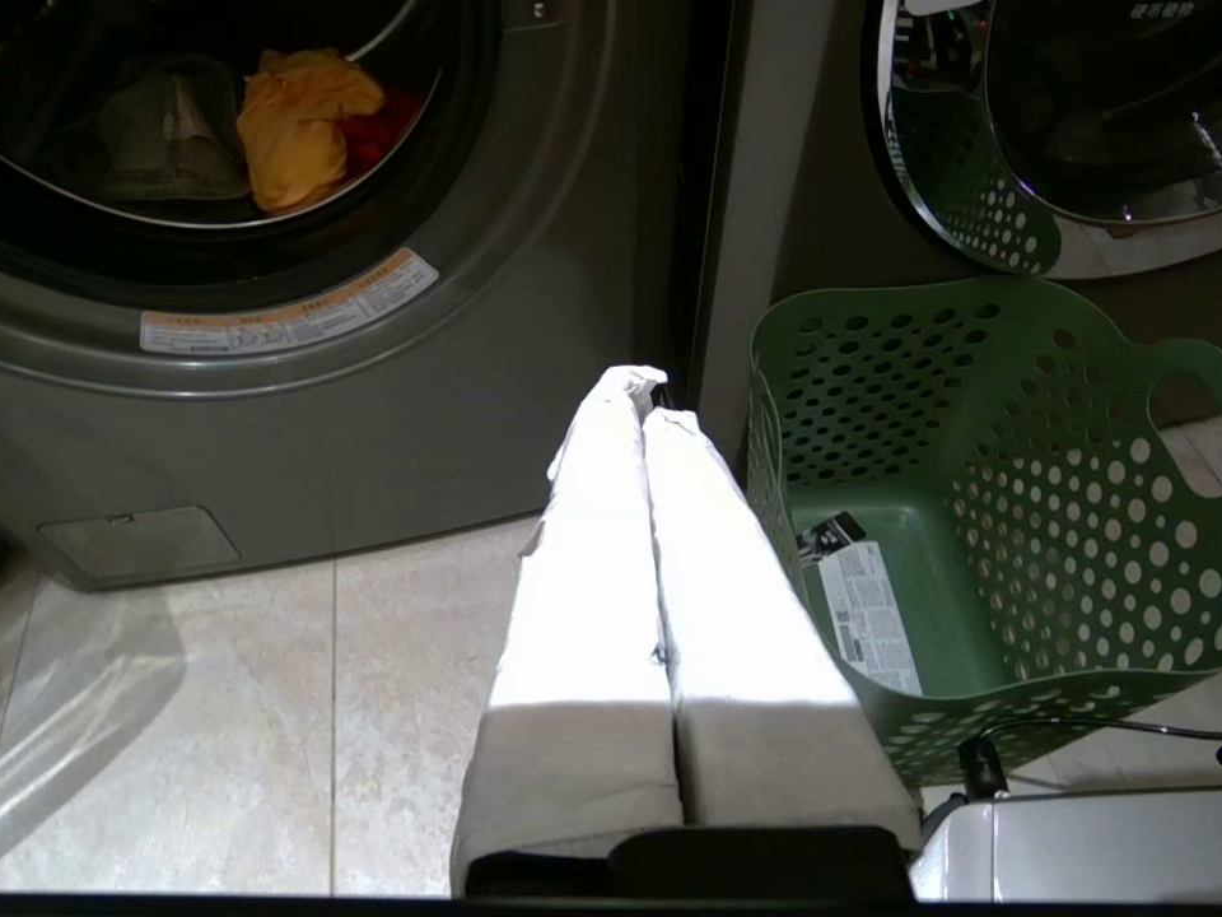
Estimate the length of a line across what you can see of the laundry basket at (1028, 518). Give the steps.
Physical span ≈ 36.0 cm
Endpoints: (942, 284), (1101, 716)
Apparent span = √((1101 - 942)² + (716 - 284)²) = 460 px
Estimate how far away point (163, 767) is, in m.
0.805
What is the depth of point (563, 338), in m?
0.726
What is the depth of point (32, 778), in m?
0.804
